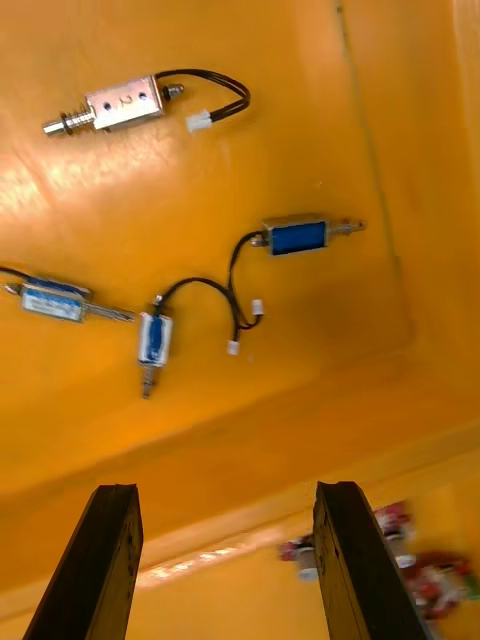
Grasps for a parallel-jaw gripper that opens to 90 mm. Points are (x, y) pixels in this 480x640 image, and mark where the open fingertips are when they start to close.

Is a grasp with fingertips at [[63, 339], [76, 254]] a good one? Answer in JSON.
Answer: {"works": true}

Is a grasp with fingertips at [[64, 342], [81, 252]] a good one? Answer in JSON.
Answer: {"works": true}

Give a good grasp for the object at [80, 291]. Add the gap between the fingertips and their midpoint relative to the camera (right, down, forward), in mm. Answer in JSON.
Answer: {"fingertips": [[68, 332], [78, 264]], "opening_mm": 37, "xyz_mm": [-79, -5, 197]}

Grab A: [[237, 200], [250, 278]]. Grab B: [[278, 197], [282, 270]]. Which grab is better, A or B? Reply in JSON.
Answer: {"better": "B", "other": "slips"}

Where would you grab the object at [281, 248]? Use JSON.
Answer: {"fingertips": [[284, 196], [286, 271]]}

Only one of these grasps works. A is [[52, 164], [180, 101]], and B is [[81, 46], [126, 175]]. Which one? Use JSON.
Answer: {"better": "B", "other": "blocked"}

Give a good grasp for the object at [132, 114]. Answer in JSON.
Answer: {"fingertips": [[87, 66], [118, 158]]}

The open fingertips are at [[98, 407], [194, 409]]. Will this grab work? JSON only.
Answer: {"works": false, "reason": "misses"}

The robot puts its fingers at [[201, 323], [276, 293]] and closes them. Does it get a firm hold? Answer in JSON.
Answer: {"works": false, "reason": "misses"}

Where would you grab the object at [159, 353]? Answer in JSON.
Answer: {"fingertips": [[119, 341], [188, 350]]}

